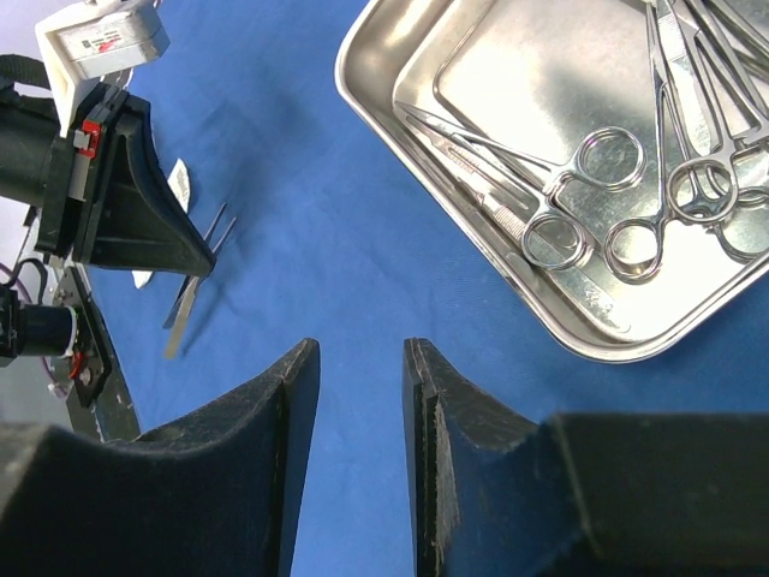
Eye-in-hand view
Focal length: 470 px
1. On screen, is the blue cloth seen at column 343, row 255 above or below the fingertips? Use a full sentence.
In the photo, the blue cloth seen at column 343, row 255 is above the fingertips.
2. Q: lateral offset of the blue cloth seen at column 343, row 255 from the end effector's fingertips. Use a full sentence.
The off-center distance of the blue cloth from the gripper centerline is 18 mm to the left.
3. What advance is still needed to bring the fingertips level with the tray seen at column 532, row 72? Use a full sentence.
The fingertips would draw even with the tray after a forward move of 165 mm.
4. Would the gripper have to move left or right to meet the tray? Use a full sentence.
Horizontally, the tray is offset from the gripper to the right.
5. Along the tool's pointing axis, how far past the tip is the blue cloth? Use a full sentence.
Along where the gripper points, the separation between its tips and the blue cloth is 138 mm.
